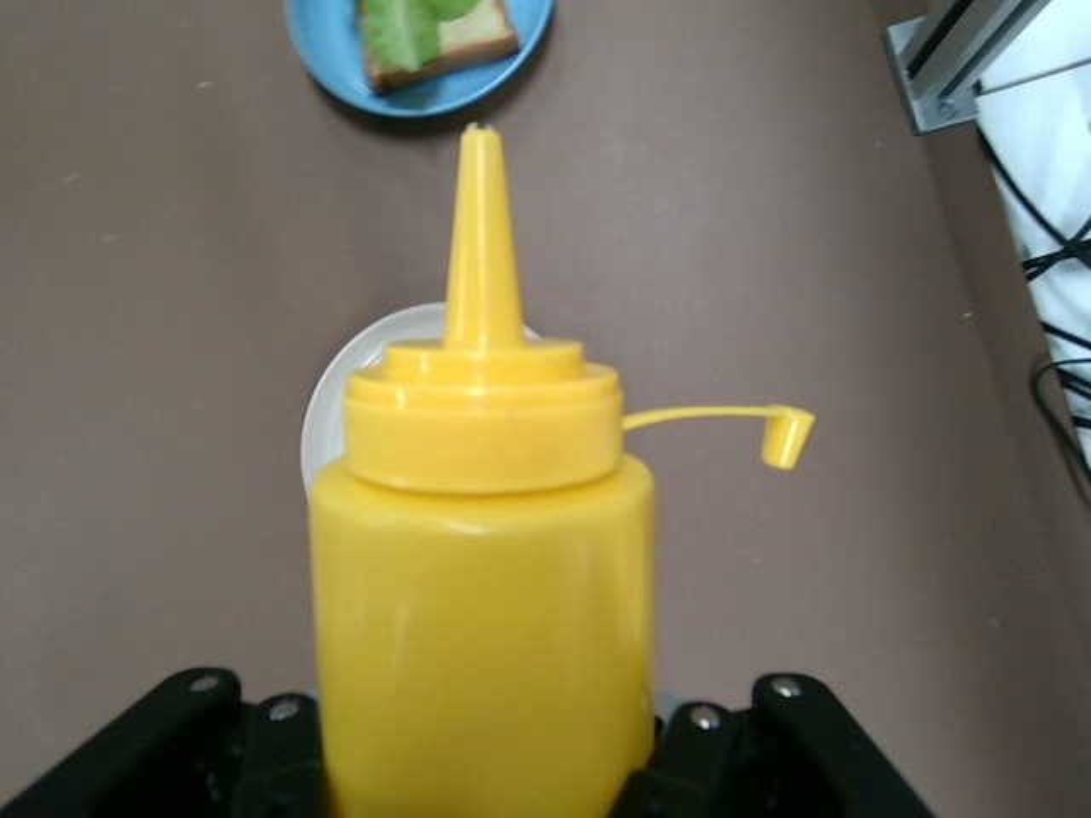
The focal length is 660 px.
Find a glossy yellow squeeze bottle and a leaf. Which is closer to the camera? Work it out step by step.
Glossy yellow squeeze bottle: pixel (483, 510), depth ≈ 8.3 cm
Leaf: pixel (399, 26), depth ≈ 46.0 cm
Compare the depths: 8.3 < 46.0
Answer: glossy yellow squeeze bottle
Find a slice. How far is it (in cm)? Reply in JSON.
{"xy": [483, 34], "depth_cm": 46.5}
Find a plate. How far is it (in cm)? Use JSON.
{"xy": [324, 33], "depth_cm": 48.8}
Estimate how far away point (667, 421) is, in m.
0.460
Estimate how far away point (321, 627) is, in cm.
9.1
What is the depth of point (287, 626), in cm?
47.5
